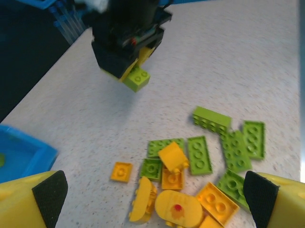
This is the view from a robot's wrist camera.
Prompt: Is the green brick at pixel (137,77) found on the right side of the jaws from the camera's view? Return JSON.
Response: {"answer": false}

Prompt: If the end effector travels 47 centimeters straight along where it's pointed, does it stop short of the green brick at pixel (137,77)? Return JSON.
Response: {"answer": false}

